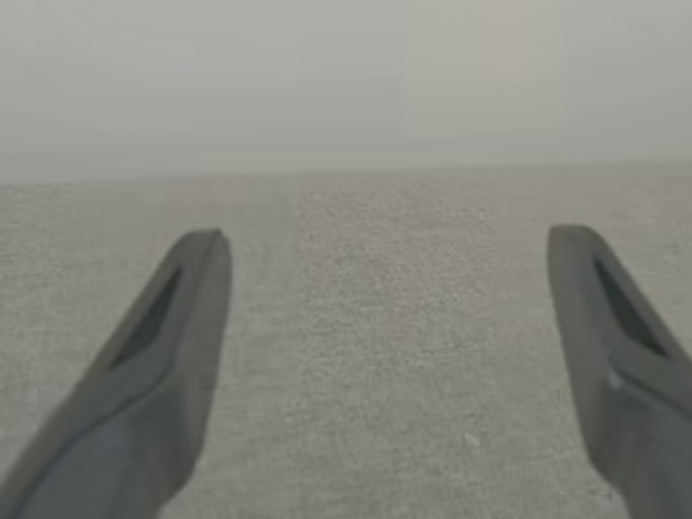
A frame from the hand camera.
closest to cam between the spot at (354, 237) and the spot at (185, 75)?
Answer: The spot at (354, 237)
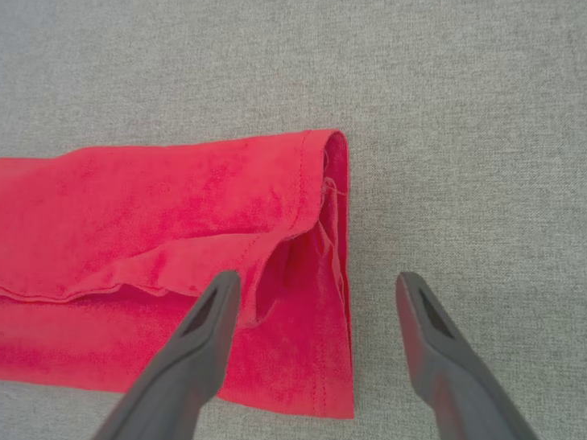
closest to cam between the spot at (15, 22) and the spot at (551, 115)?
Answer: The spot at (551, 115)
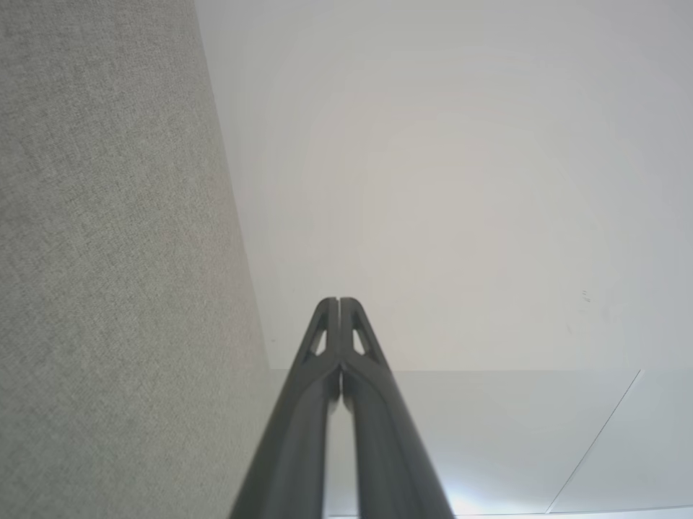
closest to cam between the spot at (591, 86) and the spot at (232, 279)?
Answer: The spot at (232, 279)
